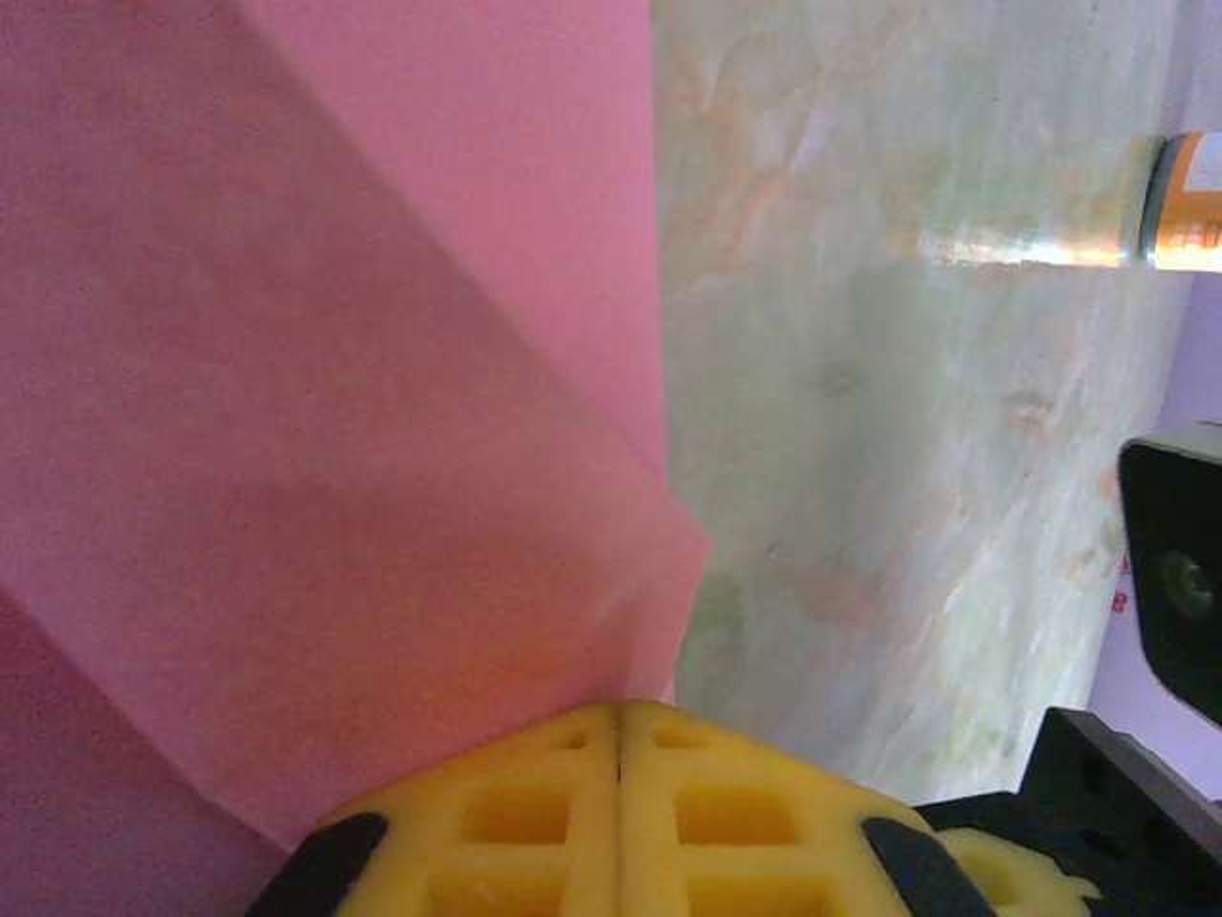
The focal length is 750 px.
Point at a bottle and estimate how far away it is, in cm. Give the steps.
Pixel: (1180, 218)
Endpoints: (1180, 136), (1180, 270)
Span in pixels = 270 - 136 = 134 px
Actual span ≈ 5.1 cm
Depth = focal length * actual span / span in pixels = 750 * 5.1 / 134 = 28.5 cm
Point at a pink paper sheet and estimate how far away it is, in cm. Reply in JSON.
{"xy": [340, 543], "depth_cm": 6.2}
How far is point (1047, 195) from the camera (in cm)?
19.3
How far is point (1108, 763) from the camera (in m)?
0.128
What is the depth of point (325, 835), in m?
0.061
